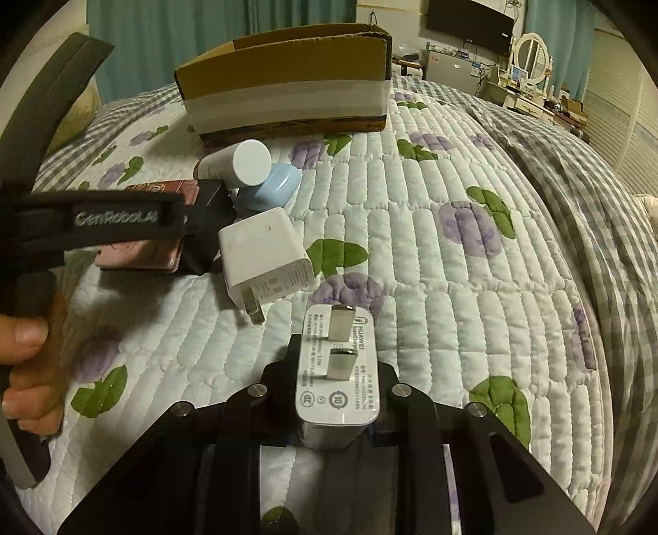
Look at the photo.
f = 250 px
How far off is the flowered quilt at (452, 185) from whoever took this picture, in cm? 16.7
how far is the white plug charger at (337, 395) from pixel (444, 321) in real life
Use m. 0.073
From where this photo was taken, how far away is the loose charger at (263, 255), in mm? 136
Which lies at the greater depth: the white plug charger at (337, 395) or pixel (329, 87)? pixel (329, 87)
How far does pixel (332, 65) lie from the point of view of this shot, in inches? 6.6
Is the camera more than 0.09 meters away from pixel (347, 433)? No.
